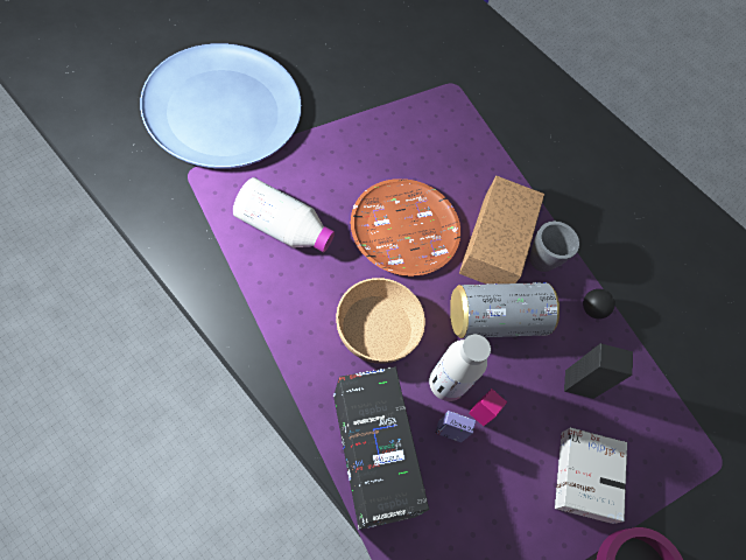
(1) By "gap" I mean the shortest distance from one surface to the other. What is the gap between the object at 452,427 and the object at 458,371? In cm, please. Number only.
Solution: 2.7
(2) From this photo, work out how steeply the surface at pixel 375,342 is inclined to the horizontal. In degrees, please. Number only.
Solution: 0
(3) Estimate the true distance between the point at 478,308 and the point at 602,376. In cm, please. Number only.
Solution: 16.0
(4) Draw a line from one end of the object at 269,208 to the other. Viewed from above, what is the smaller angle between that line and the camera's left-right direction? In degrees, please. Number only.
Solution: 28
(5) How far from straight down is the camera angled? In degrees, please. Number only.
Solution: 27
